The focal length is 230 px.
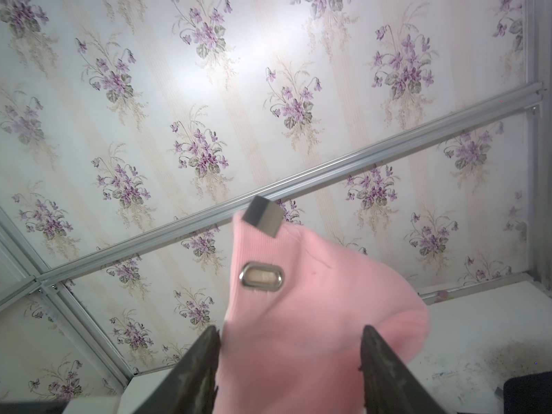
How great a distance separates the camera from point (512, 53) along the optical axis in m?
0.408

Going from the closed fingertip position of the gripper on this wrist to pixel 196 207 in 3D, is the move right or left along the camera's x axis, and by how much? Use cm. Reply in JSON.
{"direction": "left", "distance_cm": 20.0}

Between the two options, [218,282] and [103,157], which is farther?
[218,282]

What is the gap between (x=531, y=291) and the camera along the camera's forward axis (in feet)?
1.588

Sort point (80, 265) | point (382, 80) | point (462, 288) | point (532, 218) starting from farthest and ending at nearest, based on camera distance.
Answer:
point (80, 265) → point (462, 288) → point (532, 218) → point (382, 80)

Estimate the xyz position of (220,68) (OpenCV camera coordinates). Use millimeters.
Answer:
(-112, -262, 476)

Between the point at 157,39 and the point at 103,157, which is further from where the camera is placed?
the point at 103,157

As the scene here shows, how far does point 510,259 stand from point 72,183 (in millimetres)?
1087

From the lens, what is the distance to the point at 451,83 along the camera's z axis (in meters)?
0.438

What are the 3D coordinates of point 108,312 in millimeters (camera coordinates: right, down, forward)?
(-496, 290, 710)

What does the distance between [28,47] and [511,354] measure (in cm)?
108.4

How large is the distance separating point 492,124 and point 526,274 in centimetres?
35.8

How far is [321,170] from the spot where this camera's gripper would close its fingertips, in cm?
41.1

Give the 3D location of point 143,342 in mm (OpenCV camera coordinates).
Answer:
(-412, 392, 742)

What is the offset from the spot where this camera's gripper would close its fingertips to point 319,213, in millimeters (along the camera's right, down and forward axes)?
(104, -35, 473)

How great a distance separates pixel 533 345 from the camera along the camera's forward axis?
16.00 inches

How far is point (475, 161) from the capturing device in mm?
483

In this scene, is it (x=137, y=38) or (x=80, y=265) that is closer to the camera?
(x=137, y=38)

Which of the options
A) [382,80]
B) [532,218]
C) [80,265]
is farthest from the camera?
[80,265]

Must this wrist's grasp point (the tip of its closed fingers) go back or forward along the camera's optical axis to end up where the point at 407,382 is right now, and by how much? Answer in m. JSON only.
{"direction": "back", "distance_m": 0.031}

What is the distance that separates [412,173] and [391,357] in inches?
20.73

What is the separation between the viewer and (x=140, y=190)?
580 millimetres

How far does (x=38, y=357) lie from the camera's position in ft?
2.019

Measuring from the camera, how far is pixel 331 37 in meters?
0.439

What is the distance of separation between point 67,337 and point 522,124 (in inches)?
47.79

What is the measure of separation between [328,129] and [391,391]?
483 mm

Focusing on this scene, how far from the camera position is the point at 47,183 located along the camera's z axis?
0.582 metres
